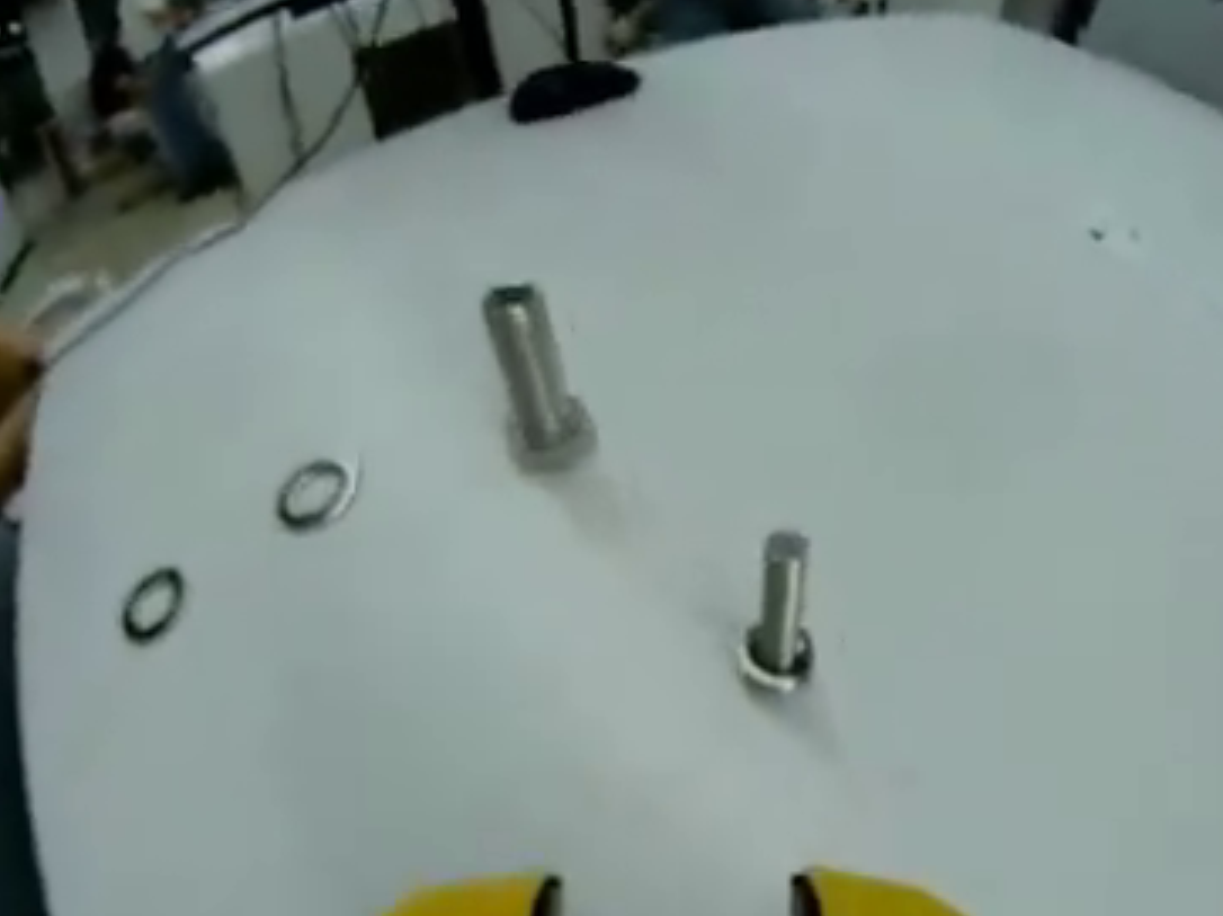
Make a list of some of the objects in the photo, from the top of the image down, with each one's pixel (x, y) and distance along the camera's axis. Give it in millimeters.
1. silver metal bolt: [548, 430], 236 mm
2. metal washer: [339, 481], 258 mm
3. metal washer: [153, 603], 233 mm
4. silver metal bolt: [775, 654], 181 mm

